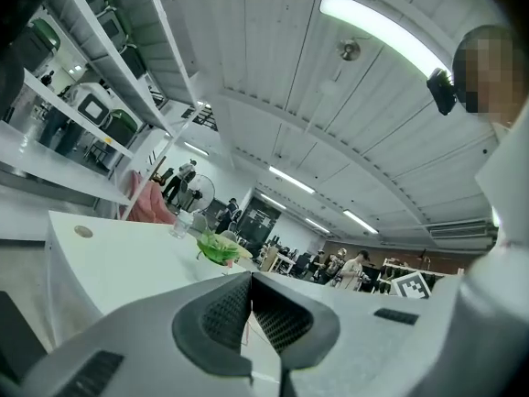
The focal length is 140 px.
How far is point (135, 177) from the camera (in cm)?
140.0
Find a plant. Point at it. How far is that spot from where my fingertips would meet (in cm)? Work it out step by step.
Where the fingertips would meet: at (258, 269), depth ≈ 11.0 cm
Plant: at (221, 251), depth ≈ 46.2 cm
Forward = object depth - fingertip depth = 46.2 - 11.0 = 35.2 cm
Right of the fingertips ≈ -10.4 cm
Down from the fingertips ≈ 10.4 cm
Straight-line distance = √(forward² + right² + down²) = √(35.2² + (-10.4)² + 10.4²) = 38.1 cm
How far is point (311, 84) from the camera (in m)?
1.318
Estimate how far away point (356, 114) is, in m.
1.311
